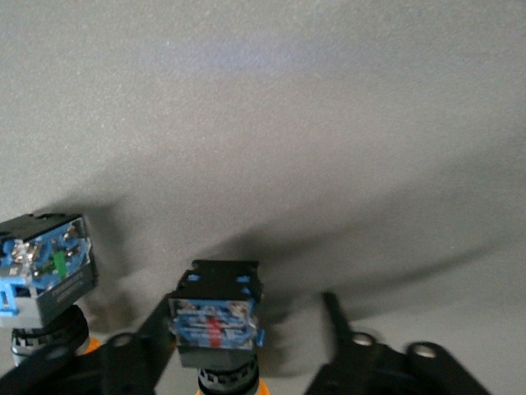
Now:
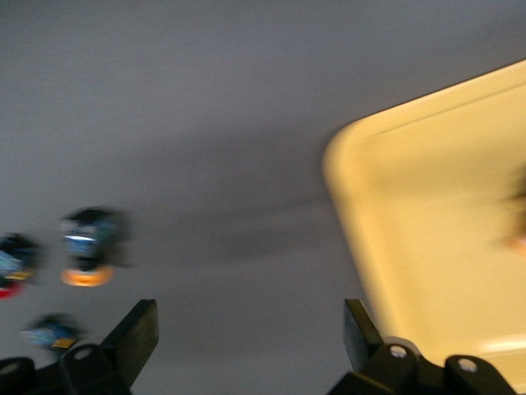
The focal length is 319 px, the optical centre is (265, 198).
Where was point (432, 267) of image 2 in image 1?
out of view
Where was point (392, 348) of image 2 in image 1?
on the gripper
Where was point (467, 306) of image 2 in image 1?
out of view
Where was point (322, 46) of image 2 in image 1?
out of view
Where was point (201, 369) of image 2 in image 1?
out of view
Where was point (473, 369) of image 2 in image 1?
on the gripper
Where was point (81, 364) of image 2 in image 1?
on the gripper
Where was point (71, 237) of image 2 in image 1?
out of view
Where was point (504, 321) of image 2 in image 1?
out of view
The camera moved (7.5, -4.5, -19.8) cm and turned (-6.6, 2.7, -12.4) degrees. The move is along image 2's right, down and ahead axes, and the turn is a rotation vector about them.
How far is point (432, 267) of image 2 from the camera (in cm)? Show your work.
In image 1: out of view, so can't triangulate
Depth by eye: about 30.9 cm
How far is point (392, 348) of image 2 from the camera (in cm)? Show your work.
In image 1: it moves with the camera, so can't triangulate
Depth by eye: about 10.5 cm
